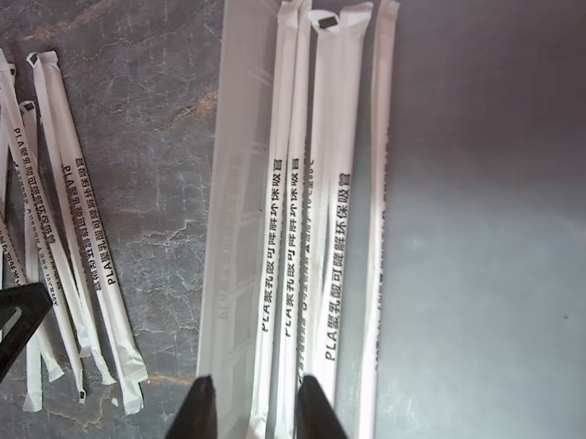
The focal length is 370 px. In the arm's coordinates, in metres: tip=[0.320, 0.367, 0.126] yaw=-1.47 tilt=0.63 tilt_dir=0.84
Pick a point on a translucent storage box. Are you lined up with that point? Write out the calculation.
Translucent storage box: pixel (584, 212)
Spot straight below the gripper: (344, 296)
Gap right in the picture ~ 0.097 m
Gap up in the picture ~ 0.043 m
Picture right, in the arm's axes = (cos(yaw), sin(yaw)) = (cos(-1.47), sin(-1.47)) = (0.101, -0.995)
Picture up, in the arm's axes = (-sin(yaw), cos(yaw)) = (0.995, 0.101)
Move = gap right * picture right + gap up * picture up = 0.097 * (0.101, -0.995) + 0.043 * (0.995, 0.101) = (0.053, -0.092) m
New position = tip + move = (0.320, 0.367) + (0.053, -0.092) = (0.373, 0.275) m
Distance to move = sqrt(0.053**2 + (-0.092)**2) = 0.106 m
Lined up (within 0.02 m)? 0.106 >= 0.02, so no
